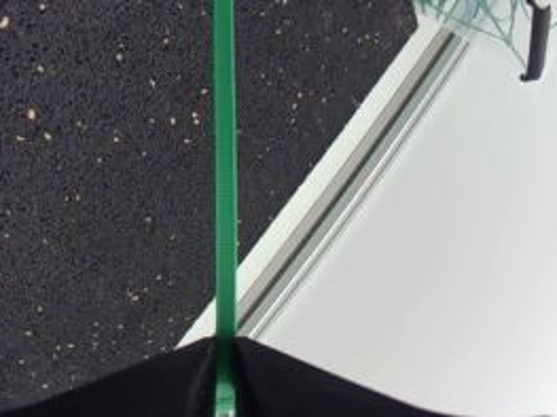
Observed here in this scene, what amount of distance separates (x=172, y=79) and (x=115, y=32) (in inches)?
2.40

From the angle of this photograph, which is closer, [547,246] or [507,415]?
[507,415]

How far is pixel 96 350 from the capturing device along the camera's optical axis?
1.314 feet

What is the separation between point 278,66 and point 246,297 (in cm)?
30.3

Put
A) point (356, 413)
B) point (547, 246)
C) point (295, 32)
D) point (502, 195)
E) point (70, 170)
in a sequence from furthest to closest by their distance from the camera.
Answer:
point (502, 195), point (547, 246), point (295, 32), point (70, 170), point (356, 413)

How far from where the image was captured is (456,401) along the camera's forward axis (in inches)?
19.68

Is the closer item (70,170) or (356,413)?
(356,413)

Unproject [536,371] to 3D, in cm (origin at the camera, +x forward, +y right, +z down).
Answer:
(47.8, 30.3, 18.4)

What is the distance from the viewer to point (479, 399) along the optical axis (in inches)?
19.37

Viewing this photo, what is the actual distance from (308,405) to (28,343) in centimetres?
34.7

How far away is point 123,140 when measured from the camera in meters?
0.31

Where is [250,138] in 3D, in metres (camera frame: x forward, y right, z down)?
(0.414, -0.023, -0.061)

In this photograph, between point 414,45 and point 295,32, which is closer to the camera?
point 295,32

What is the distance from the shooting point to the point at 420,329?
1.797 ft

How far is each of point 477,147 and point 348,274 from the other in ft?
0.79

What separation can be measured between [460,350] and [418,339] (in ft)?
0.18

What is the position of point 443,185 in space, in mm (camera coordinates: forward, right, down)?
(602, 215, -31)

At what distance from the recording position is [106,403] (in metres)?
0.06

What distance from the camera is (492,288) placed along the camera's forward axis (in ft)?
1.75

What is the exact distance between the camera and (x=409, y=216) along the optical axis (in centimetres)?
60.3

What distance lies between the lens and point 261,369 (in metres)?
0.08

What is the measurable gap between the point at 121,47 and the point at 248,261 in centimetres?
32.4

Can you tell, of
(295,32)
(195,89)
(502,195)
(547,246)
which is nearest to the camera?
(195,89)
